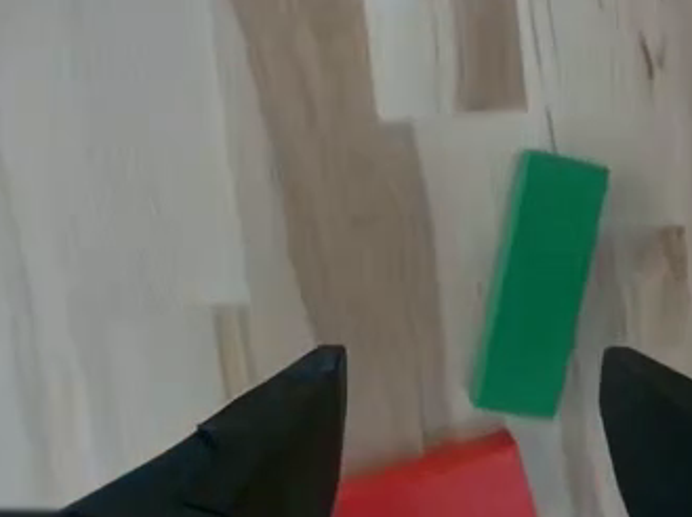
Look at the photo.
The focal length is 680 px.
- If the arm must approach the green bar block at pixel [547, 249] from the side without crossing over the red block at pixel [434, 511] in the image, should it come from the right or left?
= right
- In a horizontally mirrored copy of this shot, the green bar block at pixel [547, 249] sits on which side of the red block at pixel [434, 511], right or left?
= left
